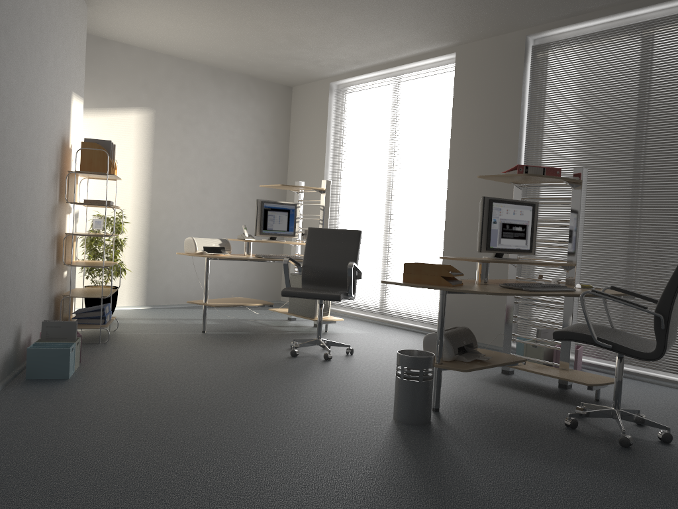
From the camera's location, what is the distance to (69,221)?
5.20 meters

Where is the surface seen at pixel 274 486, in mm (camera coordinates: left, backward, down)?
(252, -2292, 906)

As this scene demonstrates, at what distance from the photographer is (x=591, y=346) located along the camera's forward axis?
4958mm

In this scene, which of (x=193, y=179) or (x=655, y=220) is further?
(x=193, y=179)

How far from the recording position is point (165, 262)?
7054 millimetres

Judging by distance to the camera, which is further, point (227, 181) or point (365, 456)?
point (227, 181)

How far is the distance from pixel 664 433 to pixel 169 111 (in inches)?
236

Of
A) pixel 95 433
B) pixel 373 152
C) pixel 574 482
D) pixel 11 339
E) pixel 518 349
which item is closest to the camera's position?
pixel 574 482

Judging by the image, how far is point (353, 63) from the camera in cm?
682

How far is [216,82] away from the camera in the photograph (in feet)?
24.1

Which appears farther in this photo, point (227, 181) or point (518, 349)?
point (227, 181)

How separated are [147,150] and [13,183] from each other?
3438 millimetres

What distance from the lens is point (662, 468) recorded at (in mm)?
2727

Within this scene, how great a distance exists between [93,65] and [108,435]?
4892 mm

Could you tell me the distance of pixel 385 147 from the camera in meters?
6.87

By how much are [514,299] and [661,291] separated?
1172 mm

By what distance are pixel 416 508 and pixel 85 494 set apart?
1.21 m

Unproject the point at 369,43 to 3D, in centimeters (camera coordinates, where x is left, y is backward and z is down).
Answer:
(-32, -608, -218)

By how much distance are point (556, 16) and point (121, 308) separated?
537 centimetres

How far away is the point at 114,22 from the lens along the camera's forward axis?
5.91m

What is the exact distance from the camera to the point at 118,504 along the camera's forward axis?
2076 mm

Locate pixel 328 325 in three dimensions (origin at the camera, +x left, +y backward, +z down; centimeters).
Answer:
(11, -598, 72)

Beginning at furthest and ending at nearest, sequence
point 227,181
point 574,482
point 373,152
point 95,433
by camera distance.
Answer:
point 227,181 > point 373,152 > point 95,433 > point 574,482
